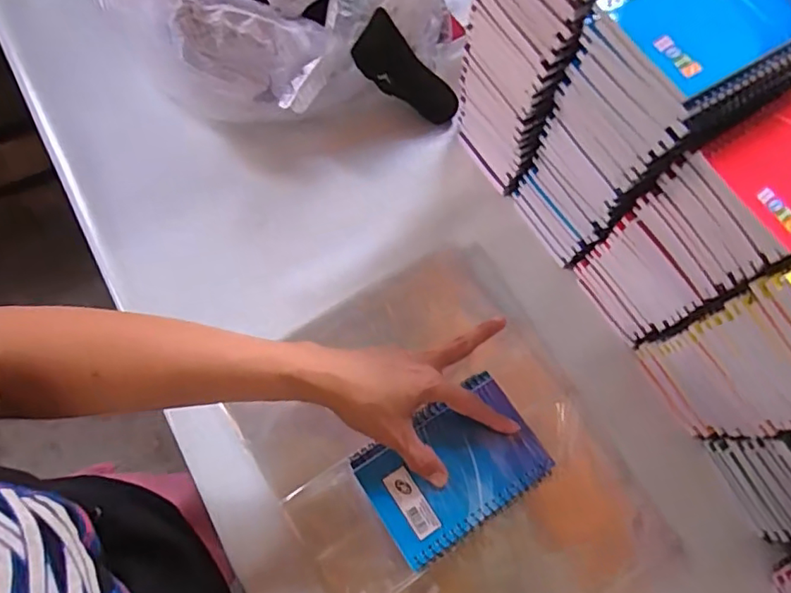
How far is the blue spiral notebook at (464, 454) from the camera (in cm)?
41.6
